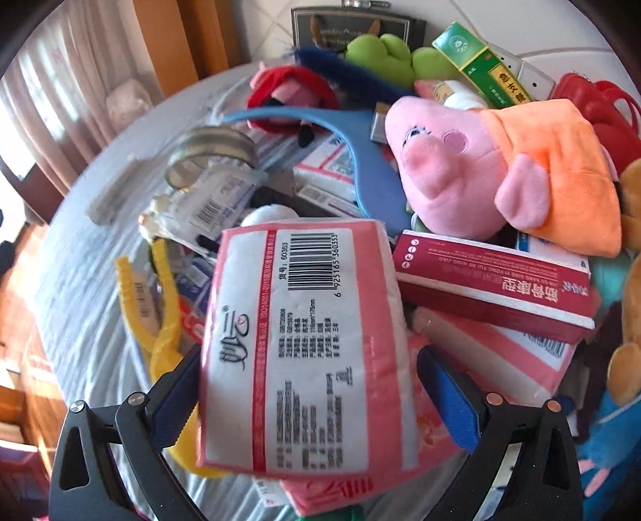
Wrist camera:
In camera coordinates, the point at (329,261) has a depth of 4.1 inches.
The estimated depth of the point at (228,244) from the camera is 4.5 inches.
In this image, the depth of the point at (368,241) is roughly 4.3 inches.
